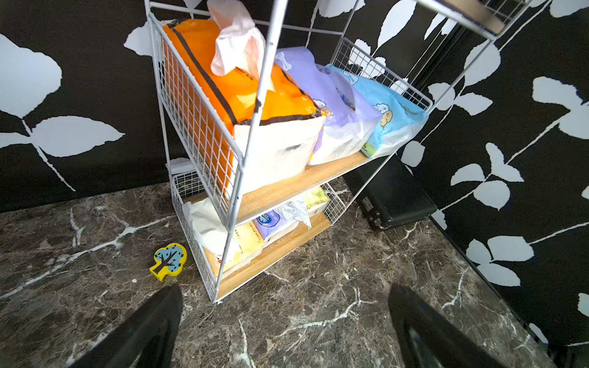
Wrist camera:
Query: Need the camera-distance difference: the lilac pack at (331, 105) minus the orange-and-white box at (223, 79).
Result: Roughly 6.6 cm.
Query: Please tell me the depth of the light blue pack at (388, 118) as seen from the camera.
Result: 26.7 cm.
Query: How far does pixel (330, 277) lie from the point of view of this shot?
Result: Roughly 43.2 cm from the viewpoint.
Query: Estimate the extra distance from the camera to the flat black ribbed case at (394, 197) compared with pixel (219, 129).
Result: Estimated 42.1 cm.
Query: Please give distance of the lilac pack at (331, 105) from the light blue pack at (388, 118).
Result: 10.0 cm
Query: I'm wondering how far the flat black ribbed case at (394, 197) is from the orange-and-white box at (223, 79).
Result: About 54.1 cm, straight-line.
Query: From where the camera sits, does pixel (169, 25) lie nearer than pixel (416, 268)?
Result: Yes
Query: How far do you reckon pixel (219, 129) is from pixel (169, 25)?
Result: Looks like 13.0 cm.
